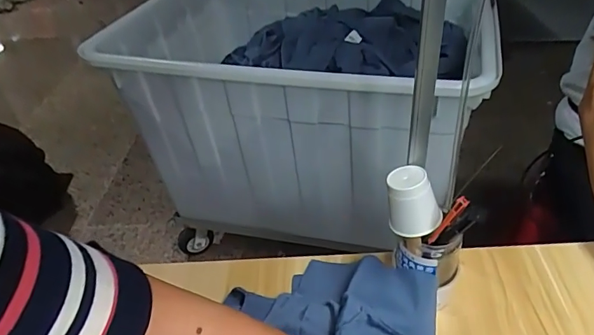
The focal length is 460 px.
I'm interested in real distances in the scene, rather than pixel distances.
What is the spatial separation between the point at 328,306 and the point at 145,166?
1507mm

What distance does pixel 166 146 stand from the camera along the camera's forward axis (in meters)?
1.229

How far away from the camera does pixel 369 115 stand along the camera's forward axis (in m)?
0.979

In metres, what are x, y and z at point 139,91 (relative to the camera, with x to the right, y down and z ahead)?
(-0.367, -0.179, 1.105)

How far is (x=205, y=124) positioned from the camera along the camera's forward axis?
1.127m

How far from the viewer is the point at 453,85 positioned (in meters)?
0.856

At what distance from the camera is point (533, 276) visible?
0.590 metres

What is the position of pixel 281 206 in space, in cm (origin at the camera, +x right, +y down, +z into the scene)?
(-4.2, 10.8, 129.3)

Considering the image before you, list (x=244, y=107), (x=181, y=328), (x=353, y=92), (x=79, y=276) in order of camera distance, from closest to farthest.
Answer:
(x=79, y=276) → (x=181, y=328) → (x=353, y=92) → (x=244, y=107)

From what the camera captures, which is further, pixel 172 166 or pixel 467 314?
pixel 172 166

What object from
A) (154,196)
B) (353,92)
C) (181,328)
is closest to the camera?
(181,328)

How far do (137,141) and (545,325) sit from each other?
1726 millimetres

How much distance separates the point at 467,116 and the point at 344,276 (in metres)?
0.567

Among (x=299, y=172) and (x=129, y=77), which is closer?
(x=129, y=77)

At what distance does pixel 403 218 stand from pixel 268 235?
2.938 ft

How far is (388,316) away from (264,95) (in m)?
0.612

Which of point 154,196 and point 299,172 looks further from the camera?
point 154,196

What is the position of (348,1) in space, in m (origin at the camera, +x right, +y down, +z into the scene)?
(0.179, -0.569, 1.550)

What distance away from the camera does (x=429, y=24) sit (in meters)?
0.460

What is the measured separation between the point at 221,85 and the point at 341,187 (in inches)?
16.37

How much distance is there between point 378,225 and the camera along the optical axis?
1.263 meters

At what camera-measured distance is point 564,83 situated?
2.874 ft

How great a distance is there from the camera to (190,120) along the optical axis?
1130mm
